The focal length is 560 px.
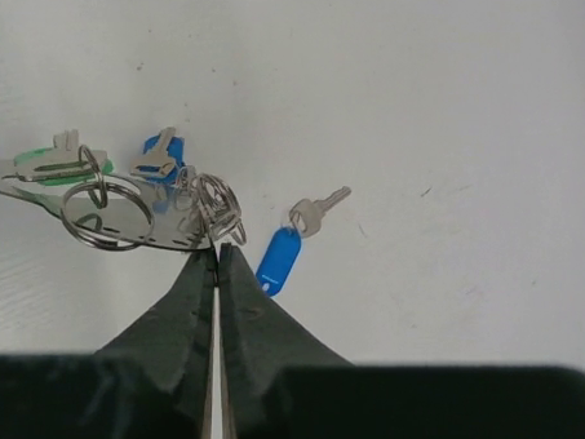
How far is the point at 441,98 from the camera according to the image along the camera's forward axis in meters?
0.45

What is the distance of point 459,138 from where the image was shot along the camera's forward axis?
46.5 centimetres

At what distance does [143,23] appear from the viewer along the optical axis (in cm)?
31.1

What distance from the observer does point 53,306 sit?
0.30 metres

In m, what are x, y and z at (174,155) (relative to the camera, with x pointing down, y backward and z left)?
(-0.038, -0.325, 0.070)

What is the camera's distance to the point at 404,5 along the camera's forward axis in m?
0.42

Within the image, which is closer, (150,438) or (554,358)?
(150,438)

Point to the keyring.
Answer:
(119, 224)

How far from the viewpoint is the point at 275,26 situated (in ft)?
1.18

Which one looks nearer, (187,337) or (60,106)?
(187,337)

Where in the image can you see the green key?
(44, 159)

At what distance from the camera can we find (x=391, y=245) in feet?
1.44

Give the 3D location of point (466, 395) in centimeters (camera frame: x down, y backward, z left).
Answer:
(1.0, -3.4, -1.0)

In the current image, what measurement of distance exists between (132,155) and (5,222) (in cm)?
7.9

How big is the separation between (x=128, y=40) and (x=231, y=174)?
0.341ft

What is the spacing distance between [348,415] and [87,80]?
303mm

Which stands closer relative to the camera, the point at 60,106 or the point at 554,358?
the point at 60,106

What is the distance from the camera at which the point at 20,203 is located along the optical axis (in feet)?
0.94

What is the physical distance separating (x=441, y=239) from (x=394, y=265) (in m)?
0.05
